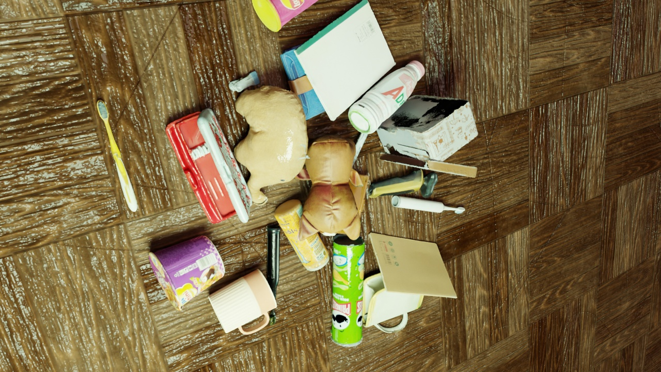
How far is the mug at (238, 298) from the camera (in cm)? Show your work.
Edges: (217, 319), (272, 291)
Real span across the view ≈ 11.7 cm
Span in the image = √((272 - 217)² + (319 - 291)²) = 62 px
Focal length ≈ 470 px
Distance from the camera = focal length · real span / span in the image = 470 · 11.7 / 62 = 88.7 cm
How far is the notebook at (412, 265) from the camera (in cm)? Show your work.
Edges: (370, 233), (456, 297)
Real span across the view ≈ 24.4 cm
Span in the image = √((456 - 370)² + (297 - 233)²) = 107 px
Distance from the camera = focal length · real span / span in the image = 470 · 24.4 / 107 = 107.2 cm
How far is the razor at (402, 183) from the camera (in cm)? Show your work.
Edges: (370, 183), (436, 183)
Real span across the view ≈ 14.5 cm
Span in the image = 436 - 370 = 66 px
Distance from the camera = focal length · real span / span in the image = 470 · 14.5 / 66 = 103.3 cm
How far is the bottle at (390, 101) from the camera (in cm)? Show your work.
Edges: (353, 127), (420, 62)
Real span across the view ≈ 18.9 cm
Span in the image = √((420 - 353)² + (127 - 62)²) = 93 px
Distance from the camera = focal length · real span / span in the image = 470 · 18.9 / 93 = 95.5 cm
